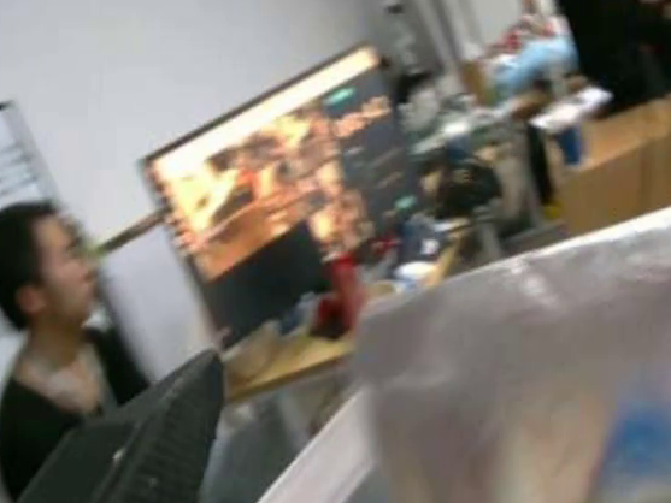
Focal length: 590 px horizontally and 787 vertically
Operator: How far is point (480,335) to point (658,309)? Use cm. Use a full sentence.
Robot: The actual distance between point (480,335) and point (658,309) is close to 10.1 cm.
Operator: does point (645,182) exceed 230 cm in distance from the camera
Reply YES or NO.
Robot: NO
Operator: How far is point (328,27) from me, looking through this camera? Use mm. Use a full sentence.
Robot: The distance from the camera to point (328,27) is 5141 mm.
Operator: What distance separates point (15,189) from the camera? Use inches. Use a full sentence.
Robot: Relative to the camera, point (15,189) sits at a depth of 101.3 in.
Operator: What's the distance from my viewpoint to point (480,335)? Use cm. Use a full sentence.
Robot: The range from the camera to point (480,335) is 34.8 cm.
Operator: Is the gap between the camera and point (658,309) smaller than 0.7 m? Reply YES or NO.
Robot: YES
